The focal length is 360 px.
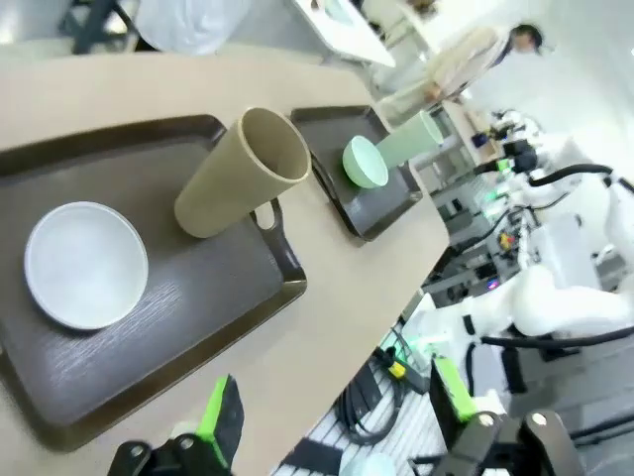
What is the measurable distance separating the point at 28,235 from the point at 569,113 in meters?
4.49

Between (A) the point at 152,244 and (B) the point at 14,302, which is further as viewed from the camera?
(A) the point at 152,244

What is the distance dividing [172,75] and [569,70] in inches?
169.29

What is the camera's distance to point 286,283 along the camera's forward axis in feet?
1.78

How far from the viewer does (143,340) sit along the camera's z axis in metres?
0.34

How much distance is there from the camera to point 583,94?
2933 millimetres

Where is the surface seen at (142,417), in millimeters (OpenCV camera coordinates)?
(-173, 176, 311)

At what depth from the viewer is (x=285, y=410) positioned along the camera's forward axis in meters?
0.47

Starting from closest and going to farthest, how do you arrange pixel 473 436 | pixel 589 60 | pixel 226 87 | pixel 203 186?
pixel 473 436 → pixel 203 186 → pixel 226 87 → pixel 589 60

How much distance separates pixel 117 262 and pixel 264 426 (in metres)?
0.28

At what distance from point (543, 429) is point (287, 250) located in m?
0.49

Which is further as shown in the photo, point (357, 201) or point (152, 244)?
point (357, 201)

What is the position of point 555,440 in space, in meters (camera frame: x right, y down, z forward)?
(0.066, 0.053, 0.071)

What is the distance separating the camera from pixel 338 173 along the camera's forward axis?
29.73 inches

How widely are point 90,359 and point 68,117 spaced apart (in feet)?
0.93

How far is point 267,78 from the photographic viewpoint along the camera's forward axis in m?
0.75

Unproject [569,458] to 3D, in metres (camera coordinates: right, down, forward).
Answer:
(0.067, 0.055, 0.064)

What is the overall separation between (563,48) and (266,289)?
14.412 ft

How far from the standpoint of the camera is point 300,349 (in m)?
0.54

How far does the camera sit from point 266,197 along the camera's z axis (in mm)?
363

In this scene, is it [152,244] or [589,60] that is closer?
[152,244]

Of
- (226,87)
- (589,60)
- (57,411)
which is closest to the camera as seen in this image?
(57,411)

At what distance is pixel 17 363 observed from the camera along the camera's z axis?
0.753ft
